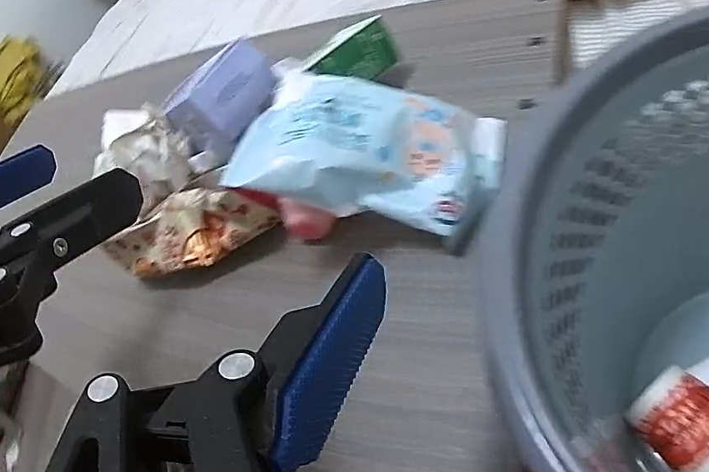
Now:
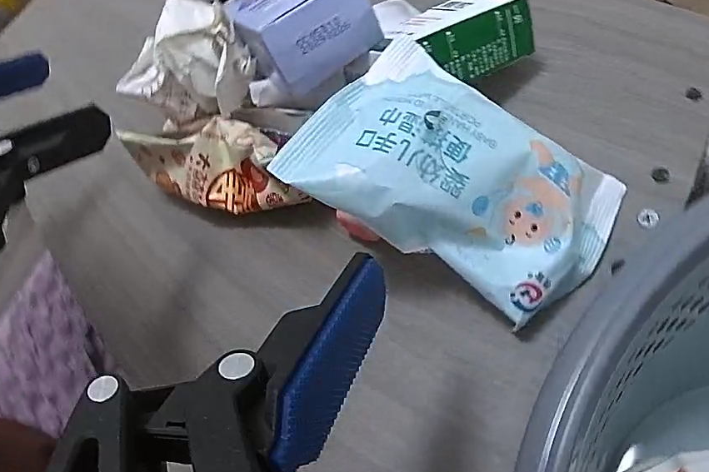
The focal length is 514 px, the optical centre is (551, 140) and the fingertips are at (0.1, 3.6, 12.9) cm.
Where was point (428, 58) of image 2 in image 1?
[315, 76]
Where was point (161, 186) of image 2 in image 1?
[142, 274]
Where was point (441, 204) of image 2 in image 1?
[355, 161]
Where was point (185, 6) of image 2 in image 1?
[120, 117]
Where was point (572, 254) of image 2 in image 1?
[471, 173]
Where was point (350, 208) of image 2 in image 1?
[288, 190]
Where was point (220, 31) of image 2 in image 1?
[155, 125]
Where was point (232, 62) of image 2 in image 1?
[172, 149]
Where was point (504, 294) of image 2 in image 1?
[426, 215]
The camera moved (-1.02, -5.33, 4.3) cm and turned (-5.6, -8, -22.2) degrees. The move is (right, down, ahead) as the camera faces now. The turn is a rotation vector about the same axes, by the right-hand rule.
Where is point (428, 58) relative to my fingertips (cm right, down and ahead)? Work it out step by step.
Match in image 1: (315, 76)
Lens distortion: too large to triangulate
Depth by eye ≈ 17.8 cm
Right of the camera ≈ -4.4 cm
Down from the camera ≈ -2.9 cm
Offset = (right, down, depth) − fingertips = (-4.4, -2.9, 17.8) − (0.1, 3.6, 12.9) = (-4.5, -6.5, 4.9) cm
Would closing now pinch that exact spot? no
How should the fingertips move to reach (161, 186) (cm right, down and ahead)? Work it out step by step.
Match in image 1: (142, 274)
Lens distortion: too large to triangulate
Depth by eye ≈ 19.2 cm
Right of the camera ≈ -18.6 cm
Down from the camera ≈ 2.2 cm
Offset = (right, down, depth) − fingertips = (-18.6, 2.2, 19.2) − (0.1, 3.6, 12.9) = (-18.7, -1.4, 6.3) cm
Would closing now pinch that exact spot? no
